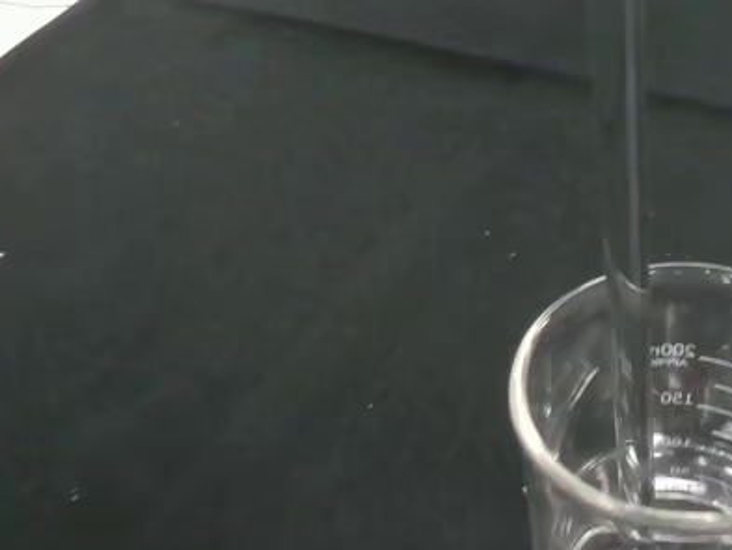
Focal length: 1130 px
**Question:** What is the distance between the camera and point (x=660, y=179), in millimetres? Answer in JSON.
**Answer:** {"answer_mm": 408}

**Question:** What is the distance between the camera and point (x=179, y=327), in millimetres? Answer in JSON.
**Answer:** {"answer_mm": 395}

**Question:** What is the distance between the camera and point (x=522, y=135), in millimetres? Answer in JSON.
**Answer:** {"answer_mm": 440}

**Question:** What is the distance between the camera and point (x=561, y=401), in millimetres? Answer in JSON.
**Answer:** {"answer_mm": 244}

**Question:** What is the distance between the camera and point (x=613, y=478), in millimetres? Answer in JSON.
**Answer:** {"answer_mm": 278}

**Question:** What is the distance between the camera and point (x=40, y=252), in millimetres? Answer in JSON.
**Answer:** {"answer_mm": 437}

